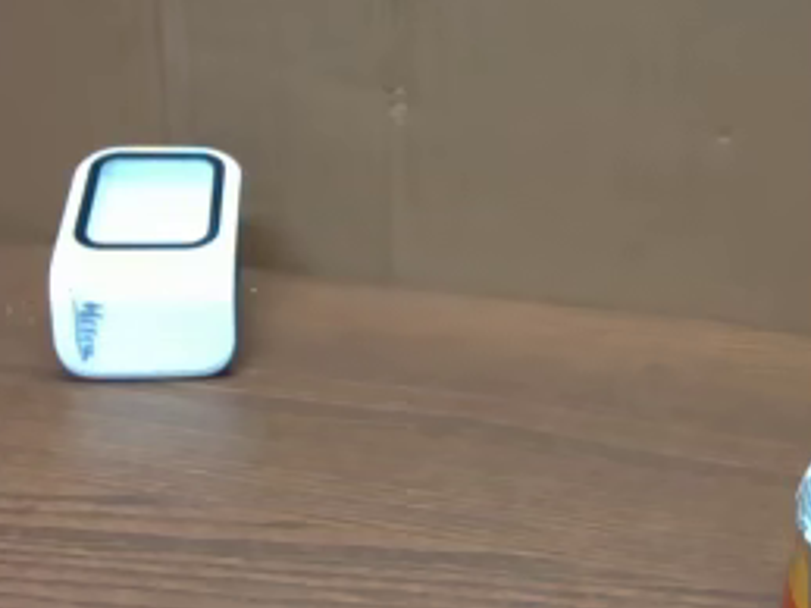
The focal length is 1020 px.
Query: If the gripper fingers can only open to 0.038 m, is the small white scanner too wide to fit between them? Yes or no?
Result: yes
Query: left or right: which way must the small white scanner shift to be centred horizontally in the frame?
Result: right
